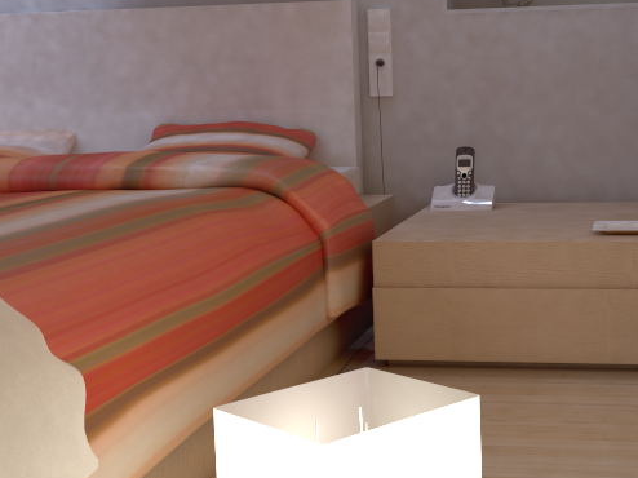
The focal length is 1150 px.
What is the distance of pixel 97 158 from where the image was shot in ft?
9.82

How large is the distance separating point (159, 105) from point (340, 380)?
2.46 meters

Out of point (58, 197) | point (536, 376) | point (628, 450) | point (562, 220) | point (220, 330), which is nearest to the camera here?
point (220, 330)

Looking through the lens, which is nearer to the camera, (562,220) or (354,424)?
(354,424)

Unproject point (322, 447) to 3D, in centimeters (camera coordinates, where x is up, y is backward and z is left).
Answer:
(-24, -132, 0)

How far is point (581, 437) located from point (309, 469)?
3.70 feet

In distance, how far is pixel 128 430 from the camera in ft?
5.63

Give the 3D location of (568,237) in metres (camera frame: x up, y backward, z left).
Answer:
(0.00, -2.84, -0.63)

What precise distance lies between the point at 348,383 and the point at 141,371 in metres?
0.34

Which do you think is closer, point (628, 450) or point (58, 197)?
point (628, 450)

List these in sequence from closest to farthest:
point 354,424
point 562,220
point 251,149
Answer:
1. point 354,424
2. point 562,220
3. point 251,149

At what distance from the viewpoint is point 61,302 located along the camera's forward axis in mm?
1694

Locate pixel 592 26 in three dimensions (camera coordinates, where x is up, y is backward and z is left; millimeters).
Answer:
(680, -3585, -873)

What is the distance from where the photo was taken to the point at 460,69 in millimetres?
3723

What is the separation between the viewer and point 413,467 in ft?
4.62

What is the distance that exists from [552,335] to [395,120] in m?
1.23

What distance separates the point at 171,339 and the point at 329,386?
38 cm

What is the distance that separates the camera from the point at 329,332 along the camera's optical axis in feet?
9.84

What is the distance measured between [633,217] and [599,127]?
1.82 feet

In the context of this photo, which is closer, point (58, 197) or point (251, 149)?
point (58, 197)

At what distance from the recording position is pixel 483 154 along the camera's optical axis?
374 cm

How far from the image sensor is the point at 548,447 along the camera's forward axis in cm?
226

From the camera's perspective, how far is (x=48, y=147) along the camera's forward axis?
3964 mm
